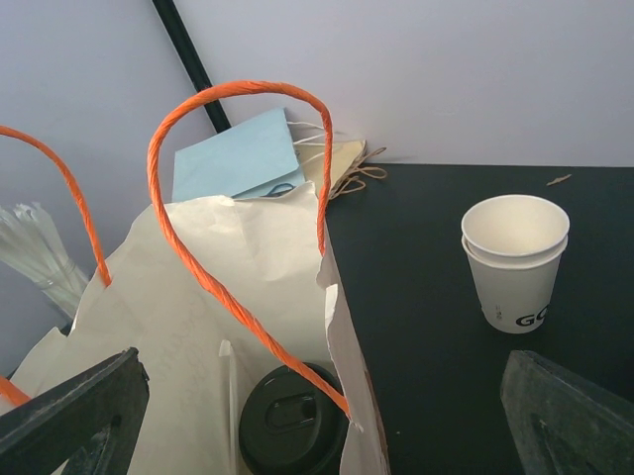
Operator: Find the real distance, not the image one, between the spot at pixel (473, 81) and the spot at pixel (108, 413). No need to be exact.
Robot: 66 centimetres
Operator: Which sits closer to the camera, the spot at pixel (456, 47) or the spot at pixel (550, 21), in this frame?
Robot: the spot at pixel (550, 21)
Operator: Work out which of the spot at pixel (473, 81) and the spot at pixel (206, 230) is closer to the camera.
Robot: the spot at pixel (206, 230)
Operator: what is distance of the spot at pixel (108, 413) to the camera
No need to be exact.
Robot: 8 centimetres
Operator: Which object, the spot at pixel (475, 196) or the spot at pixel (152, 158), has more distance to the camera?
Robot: the spot at pixel (475, 196)
